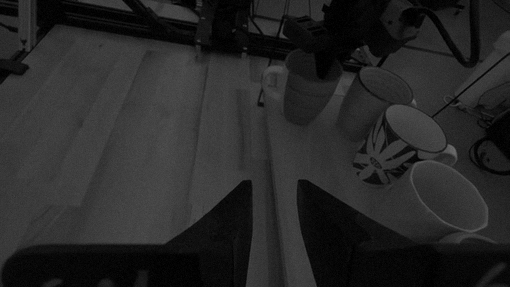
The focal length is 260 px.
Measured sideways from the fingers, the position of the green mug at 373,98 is 16.0 centimetres to the right.
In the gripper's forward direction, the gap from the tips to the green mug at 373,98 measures 27.4 centimetres.
